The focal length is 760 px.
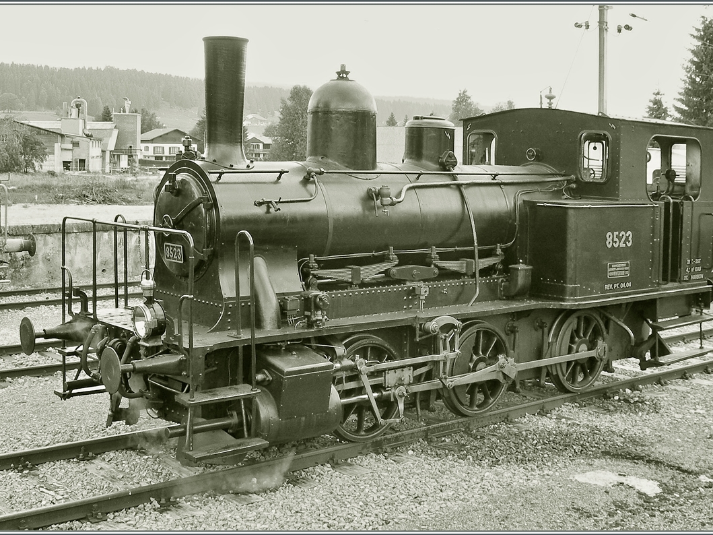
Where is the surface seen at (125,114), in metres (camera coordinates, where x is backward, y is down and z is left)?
(-74.53, -15.03, 22.65)

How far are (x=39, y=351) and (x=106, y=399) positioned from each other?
8.79 ft

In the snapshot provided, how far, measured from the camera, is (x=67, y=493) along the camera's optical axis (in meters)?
6.11

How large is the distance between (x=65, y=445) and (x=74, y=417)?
130 cm

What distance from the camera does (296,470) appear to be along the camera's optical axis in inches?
262

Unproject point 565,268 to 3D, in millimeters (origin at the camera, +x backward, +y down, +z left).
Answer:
(-8408, 11, -2324)

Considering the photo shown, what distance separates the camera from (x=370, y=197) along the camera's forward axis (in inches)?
292

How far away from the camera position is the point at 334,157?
7.60m

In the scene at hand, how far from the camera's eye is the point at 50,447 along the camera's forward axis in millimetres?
6772

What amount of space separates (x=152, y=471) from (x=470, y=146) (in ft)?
20.1

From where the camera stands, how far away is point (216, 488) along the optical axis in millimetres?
6199

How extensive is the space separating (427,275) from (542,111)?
3011mm

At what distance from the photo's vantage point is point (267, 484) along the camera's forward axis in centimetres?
632

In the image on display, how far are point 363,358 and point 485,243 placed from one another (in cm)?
214

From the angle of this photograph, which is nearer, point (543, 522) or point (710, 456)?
point (543, 522)

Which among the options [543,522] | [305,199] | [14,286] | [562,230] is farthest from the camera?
[14,286]

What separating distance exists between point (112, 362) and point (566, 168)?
19.4 ft

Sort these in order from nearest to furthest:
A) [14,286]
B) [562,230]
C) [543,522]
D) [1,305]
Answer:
[543,522], [562,230], [1,305], [14,286]

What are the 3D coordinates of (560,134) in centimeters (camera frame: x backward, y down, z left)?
(-929, -164, -251)

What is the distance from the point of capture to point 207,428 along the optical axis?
19.9 feet

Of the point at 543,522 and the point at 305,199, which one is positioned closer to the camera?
the point at 543,522

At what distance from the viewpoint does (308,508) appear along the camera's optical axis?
589 cm

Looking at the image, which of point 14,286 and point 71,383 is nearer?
point 71,383
